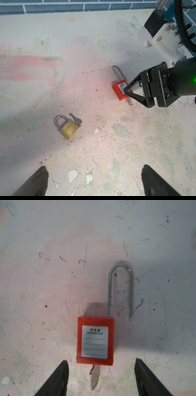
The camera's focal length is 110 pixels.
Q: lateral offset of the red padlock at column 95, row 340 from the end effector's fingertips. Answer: Left 0.4 cm
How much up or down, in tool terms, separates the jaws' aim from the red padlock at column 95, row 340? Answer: Up 0.3 cm
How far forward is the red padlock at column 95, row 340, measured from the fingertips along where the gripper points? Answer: 2.3 cm
